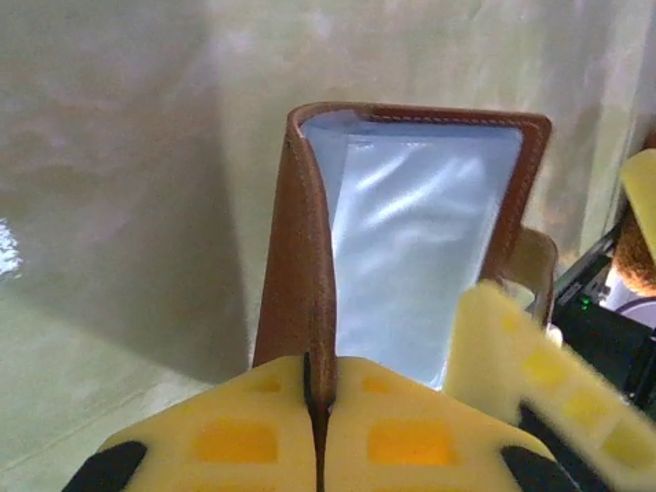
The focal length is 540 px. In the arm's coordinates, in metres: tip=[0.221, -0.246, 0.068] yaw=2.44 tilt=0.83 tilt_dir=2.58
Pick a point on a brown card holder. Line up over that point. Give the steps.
Brown card holder: pixel (372, 175)
Where the gripper would land: (147, 240)
Offset right in the image ≈ 0.048 m
Offset up in the image ≈ 0.012 m
Image right, in the arm's axes = (cos(yaw), sin(yaw)) = (cos(2.44), sin(2.44)) = (-0.764, 0.645)
Image up, in the arm's axes = (-sin(yaw), cos(yaw)) = (-0.645, -0.764)
Move = offset right × image right + offset up × image up = 0.048 × (-0.764, 0.645) + 0.012 × (-0.645, -0.764) = (-0.044, 0.022) m
Goal = tip + move = (0.221, -0.246) + (-0.044, 0.022) = (0.177, -0.224) m
Distance to move = √((-0.044)² + 0.022²) = 0.049 m
Already lined up (within 0.02 m)? 0.049 ≥ 0.02, so no
